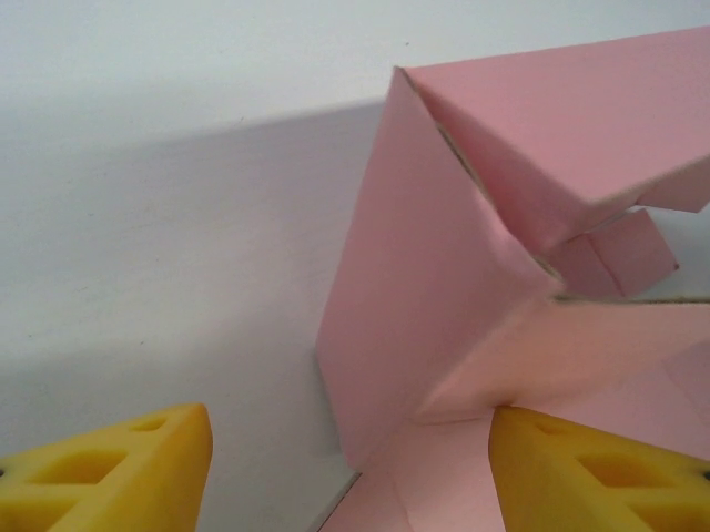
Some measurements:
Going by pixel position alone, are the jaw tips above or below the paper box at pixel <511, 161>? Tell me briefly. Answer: In the picture, the jaw tips are below the paper box at pixel <511, 161>.
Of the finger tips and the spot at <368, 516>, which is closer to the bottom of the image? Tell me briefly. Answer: The spot at <368, 516> is nearer the bottom of the image than the finger tips.
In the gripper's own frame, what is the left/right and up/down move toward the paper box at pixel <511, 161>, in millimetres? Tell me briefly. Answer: About 21 mm to the right and 59 mm up.
